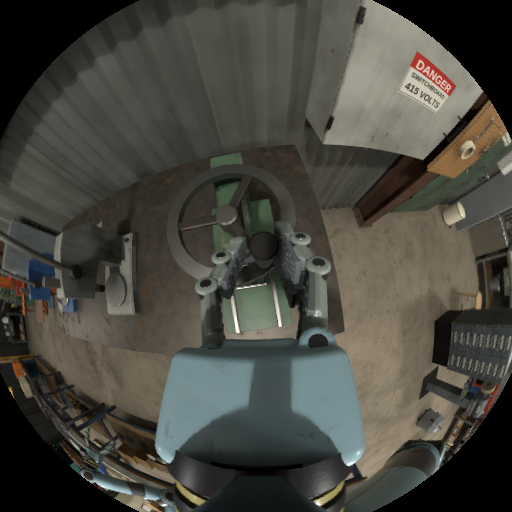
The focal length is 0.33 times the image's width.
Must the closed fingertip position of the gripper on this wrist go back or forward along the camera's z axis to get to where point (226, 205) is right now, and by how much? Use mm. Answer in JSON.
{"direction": "forward", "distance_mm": 51}

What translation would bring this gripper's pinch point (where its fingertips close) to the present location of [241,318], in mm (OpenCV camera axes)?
(-42, 173, 286)

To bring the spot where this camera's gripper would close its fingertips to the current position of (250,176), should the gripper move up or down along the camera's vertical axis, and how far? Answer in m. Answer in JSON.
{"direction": "up", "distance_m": 0.102}

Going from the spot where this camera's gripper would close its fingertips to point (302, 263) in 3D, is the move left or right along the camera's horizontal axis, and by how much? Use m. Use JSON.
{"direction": "right", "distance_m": 0.024}

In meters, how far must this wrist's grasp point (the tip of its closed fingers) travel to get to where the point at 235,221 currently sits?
0.070

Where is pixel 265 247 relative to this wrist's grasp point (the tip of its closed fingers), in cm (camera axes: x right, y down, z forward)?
(0.3, 0.0, -2.7)

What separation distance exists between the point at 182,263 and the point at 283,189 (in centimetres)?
15.6

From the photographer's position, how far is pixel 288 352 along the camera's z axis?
5.1cm

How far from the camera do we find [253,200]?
52.0cm

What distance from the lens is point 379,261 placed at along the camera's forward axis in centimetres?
131.3

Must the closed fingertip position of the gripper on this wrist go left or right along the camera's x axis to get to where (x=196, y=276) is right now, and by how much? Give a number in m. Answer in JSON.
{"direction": "left", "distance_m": 0.072}

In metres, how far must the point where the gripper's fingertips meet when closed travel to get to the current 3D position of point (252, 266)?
0.044

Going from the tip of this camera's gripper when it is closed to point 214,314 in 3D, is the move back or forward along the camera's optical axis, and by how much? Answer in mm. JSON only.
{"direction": "back", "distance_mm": 62}

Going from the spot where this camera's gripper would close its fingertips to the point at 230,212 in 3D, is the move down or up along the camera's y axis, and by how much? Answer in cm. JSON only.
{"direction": "up", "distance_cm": 4.6}

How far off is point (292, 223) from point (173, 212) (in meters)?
0.156

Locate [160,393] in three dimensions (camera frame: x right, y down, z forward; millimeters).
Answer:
(-992, 1429, 1146)

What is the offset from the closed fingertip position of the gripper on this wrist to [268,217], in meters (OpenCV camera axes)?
(0.033, -0.106, 0.338)

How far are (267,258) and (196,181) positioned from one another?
171mm

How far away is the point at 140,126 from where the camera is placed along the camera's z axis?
1.252ft

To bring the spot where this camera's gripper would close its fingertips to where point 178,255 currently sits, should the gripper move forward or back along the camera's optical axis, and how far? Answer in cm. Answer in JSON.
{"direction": "forward", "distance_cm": 4.7}
